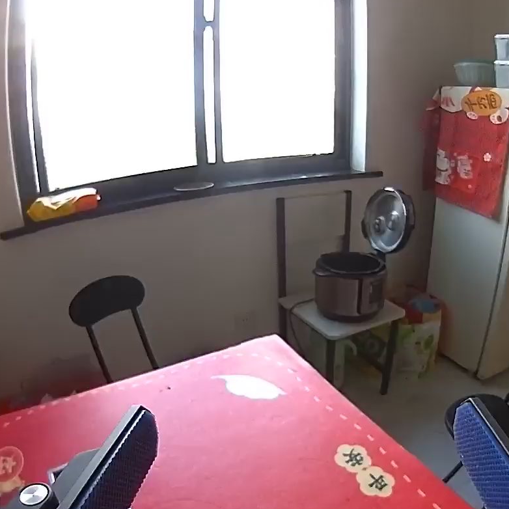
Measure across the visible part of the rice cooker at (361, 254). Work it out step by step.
Real size: about 56.7 cm
Edges: (336, 320), (387, 187)
Apparent size = sqrt((387 - 336)^2 + (320 - 187)^2) = 142 px
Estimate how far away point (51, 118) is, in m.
1.08
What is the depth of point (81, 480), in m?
0.08
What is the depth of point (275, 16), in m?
1.35
